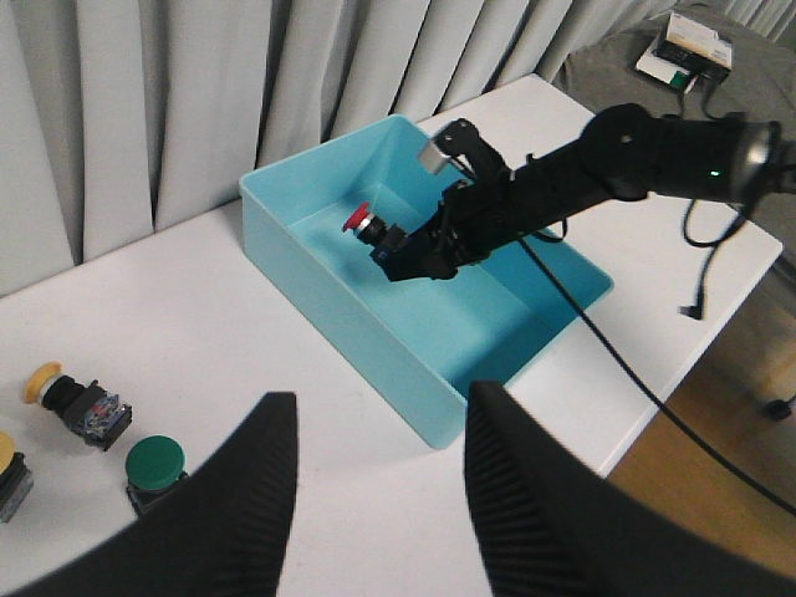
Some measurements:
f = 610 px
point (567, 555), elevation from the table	17.5 in
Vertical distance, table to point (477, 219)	7.2 in
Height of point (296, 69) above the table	6.7 in
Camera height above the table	20.1 in
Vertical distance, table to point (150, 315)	0.0 in
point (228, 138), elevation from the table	4.2 in
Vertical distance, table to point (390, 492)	0.0 in
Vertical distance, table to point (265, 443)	16.5 in
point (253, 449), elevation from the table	16.5 in
